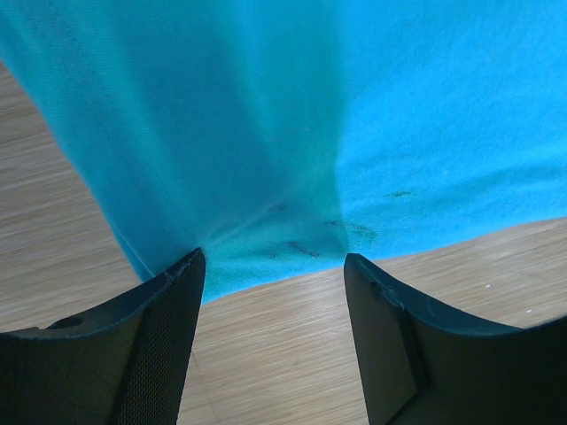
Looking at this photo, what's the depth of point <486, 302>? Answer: 8.9 inches
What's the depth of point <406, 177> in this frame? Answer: 5.8 inches
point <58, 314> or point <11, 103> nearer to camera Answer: point <11, 103>
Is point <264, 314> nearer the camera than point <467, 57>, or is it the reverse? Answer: point <467, 57>
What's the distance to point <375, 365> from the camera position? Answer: 4.1 inches
